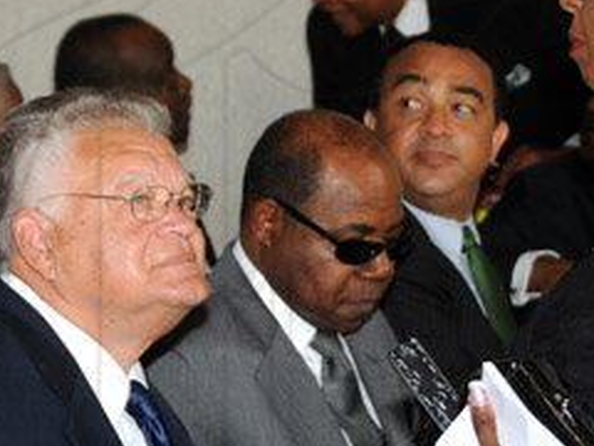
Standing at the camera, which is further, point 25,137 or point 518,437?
point 25,137

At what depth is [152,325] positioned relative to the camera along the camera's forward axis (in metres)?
2.36

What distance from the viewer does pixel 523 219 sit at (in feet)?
13.2

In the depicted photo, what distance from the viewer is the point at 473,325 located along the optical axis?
3.27m

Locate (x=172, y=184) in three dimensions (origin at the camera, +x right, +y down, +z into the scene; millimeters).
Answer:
(-176, -54, 2426)

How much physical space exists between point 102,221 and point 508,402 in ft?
2.31

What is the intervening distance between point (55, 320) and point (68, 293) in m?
0.04

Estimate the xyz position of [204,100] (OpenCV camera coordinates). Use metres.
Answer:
(-0.27, -0.36, 5.09)

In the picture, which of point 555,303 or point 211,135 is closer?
point 555,303

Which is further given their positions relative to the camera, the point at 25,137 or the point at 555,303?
the point at 25,137

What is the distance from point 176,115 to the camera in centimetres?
433

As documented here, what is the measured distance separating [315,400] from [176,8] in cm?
264

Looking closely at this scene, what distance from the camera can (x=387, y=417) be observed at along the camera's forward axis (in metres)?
2.94

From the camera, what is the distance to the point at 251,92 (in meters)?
5.17

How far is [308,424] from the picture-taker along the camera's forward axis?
271cm

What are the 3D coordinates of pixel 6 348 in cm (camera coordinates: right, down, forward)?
(-37, 16, 219)

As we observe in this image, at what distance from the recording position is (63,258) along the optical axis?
2.34m

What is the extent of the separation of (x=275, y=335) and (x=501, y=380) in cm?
90

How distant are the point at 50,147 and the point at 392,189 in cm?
71

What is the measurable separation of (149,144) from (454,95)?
1241mm

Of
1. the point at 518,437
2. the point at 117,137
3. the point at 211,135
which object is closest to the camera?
the point at 518,437

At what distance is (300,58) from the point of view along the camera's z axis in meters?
5.15

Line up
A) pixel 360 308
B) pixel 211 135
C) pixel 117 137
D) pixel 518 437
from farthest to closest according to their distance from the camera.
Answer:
pixel 211 135 → pixel 360 308 → pixel 117 137 → pixel 518 437
